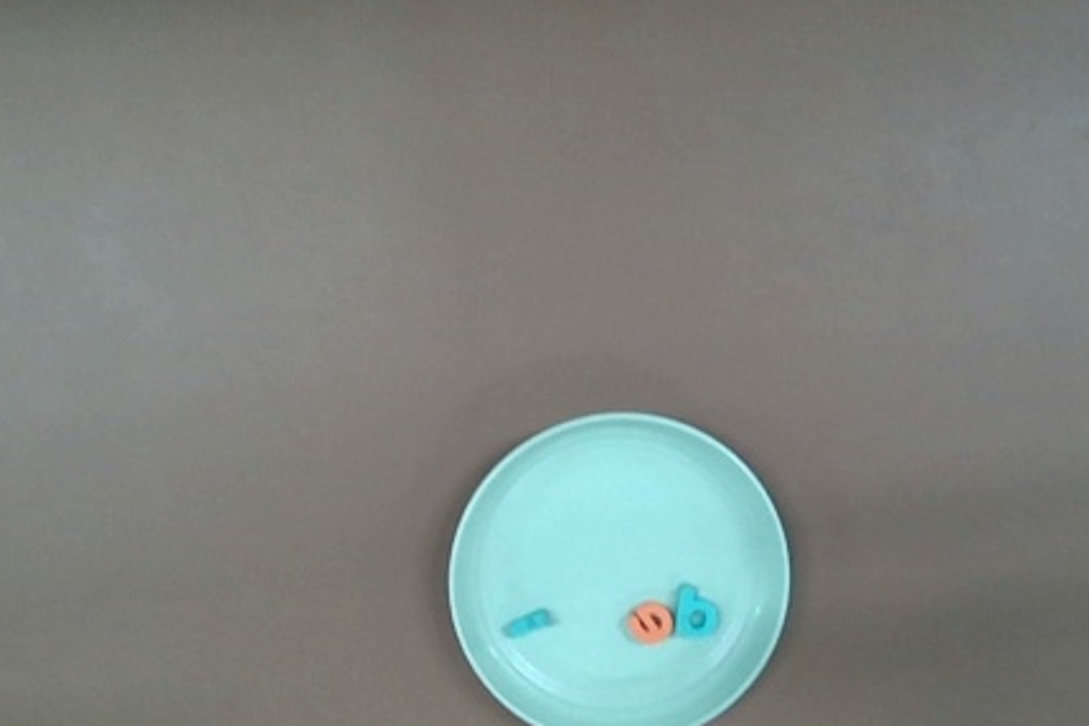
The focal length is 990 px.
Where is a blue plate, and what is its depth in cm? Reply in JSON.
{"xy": [613, 514], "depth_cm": 58.9}
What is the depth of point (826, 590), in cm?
60.1
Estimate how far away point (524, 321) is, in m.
0.58
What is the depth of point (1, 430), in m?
0.58
